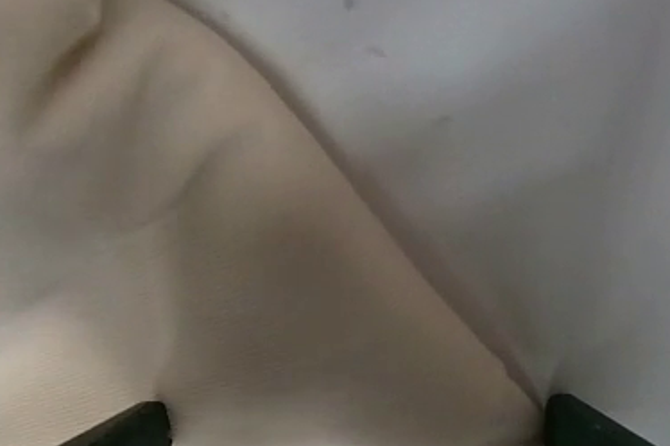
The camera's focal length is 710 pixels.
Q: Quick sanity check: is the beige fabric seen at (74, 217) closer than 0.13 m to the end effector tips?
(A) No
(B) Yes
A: B
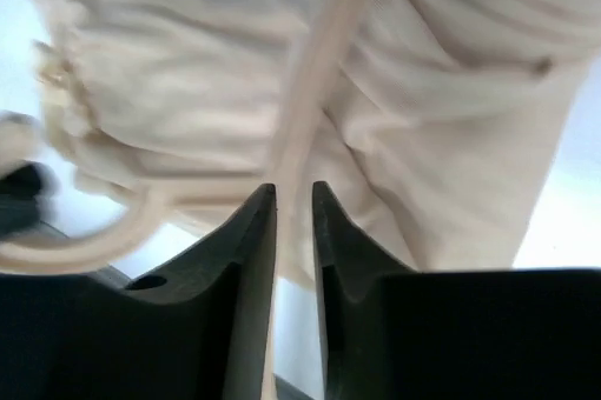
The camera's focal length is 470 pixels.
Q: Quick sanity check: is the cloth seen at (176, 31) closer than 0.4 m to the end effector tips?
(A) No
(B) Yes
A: B
